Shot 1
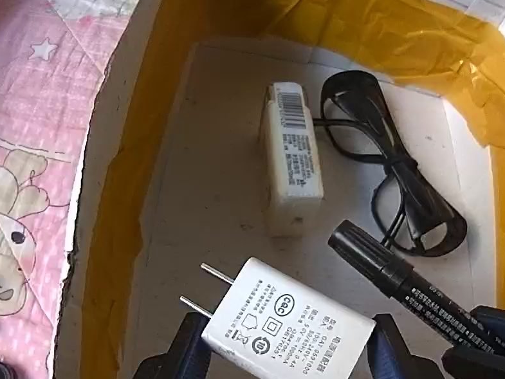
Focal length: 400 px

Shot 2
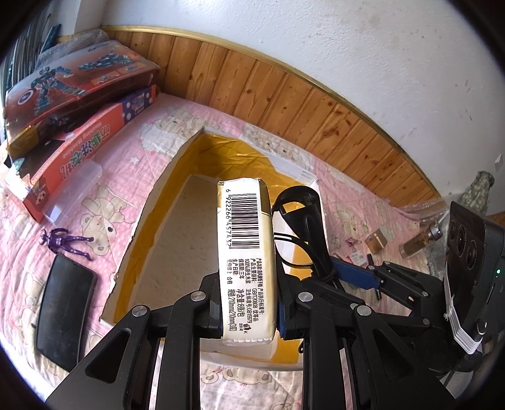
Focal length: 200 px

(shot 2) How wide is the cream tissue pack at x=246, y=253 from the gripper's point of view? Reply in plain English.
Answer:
That'd be about 0.9 inches.
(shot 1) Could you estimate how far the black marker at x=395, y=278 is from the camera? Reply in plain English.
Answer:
It's about 5.6 inches away.
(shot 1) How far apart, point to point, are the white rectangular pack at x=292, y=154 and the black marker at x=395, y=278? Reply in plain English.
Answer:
Close to 3.4 inches.
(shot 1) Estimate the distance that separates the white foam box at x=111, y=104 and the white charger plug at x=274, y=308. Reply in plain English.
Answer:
roughly 3.8 inches
